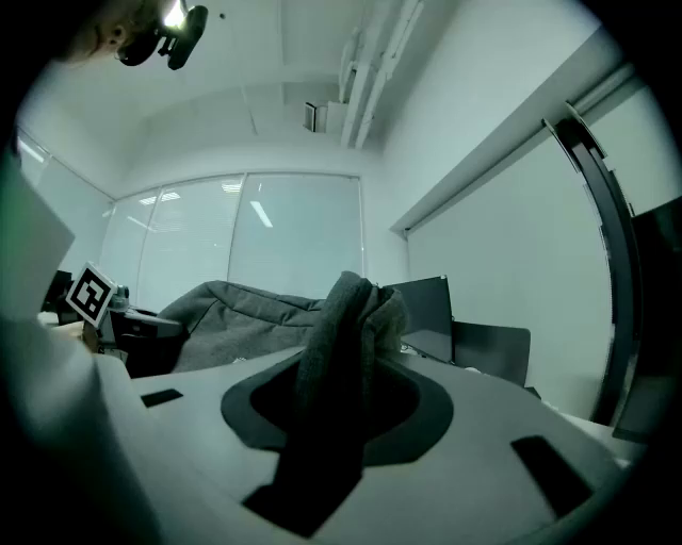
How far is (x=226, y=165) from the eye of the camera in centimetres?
122.8

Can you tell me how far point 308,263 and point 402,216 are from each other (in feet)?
2.660

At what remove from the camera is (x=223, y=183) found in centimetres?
120.9

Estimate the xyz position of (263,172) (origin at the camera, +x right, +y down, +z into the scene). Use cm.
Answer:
(-72.4, -90.9, 127.3)

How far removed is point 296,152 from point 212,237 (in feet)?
3.683

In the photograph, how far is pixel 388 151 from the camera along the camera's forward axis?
133.3 cm

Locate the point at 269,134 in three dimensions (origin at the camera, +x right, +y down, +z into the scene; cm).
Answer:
(-78.5, -147.2, 134.1)

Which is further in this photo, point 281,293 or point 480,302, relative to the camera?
point 281,293

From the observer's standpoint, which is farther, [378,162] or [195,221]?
[378,162]

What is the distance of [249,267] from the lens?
1.168 metres

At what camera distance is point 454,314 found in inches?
32.37

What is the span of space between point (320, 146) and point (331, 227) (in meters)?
0.924

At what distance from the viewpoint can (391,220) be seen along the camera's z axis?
1.317 metres

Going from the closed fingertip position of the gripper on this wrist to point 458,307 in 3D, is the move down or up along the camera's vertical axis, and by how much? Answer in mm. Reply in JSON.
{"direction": "down", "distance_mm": 157}

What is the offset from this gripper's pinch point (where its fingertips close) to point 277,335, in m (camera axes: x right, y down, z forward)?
(-0.103, 0.059, 0.147)

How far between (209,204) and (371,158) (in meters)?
1.654

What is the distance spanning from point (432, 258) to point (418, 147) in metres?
0.784

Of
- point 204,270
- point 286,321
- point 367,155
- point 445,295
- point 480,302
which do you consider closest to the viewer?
point 286,321

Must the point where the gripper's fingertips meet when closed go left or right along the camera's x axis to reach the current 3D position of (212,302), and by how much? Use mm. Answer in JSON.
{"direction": "left", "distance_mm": 237}

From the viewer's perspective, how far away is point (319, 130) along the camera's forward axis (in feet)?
4.672

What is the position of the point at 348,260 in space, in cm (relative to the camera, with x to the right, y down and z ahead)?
(5.8, -8.6, 130.9)

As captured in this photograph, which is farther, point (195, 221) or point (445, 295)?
point (195, 221)

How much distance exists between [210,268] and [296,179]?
42.41 inches

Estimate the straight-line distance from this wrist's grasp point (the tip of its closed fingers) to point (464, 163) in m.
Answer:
0.946

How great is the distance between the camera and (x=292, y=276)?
3.989 feet

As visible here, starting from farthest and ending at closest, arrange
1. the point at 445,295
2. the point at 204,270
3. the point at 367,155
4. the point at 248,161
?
the point at 367,155 → the point at 248,161 → the point at 204,270 → the point at 445,295

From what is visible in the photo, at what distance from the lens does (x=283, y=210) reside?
1269 millimetres
